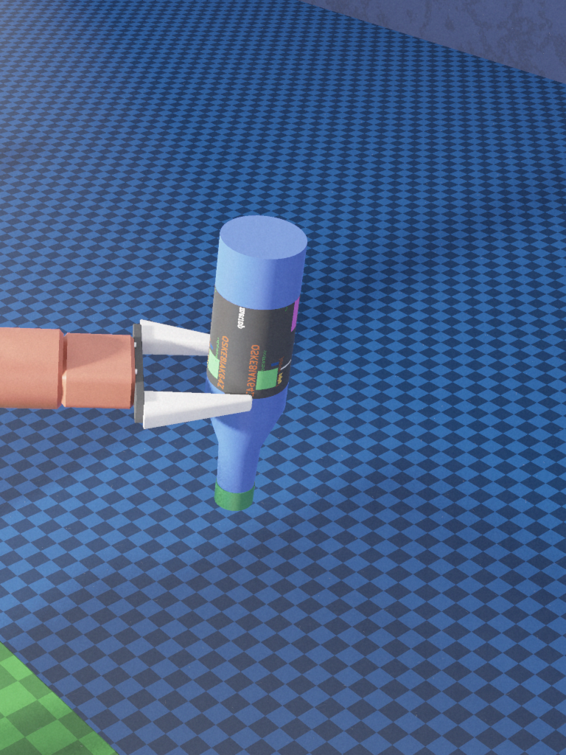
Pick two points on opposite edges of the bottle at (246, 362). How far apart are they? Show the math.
Physical span ≈ 5.8 cm
Edge pixels: (208, 359), (289, 367)
Span in pixels = √((289 − 208)² + (367 − 359)²) = 81 px
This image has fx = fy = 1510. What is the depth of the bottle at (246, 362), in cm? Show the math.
Depth = focal length × physical span ÷ span in pixels = 1510 × 5.8 ÷ 81 = 108.1 cm
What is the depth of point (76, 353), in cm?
107.4
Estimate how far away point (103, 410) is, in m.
2.89
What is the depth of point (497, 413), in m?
2.85
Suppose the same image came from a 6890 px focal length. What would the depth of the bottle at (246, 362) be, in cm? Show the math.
Depth = focal length × physical span ÷ span in pixels = 6890 × 5.8 ÷ 81 = 493.4 cm
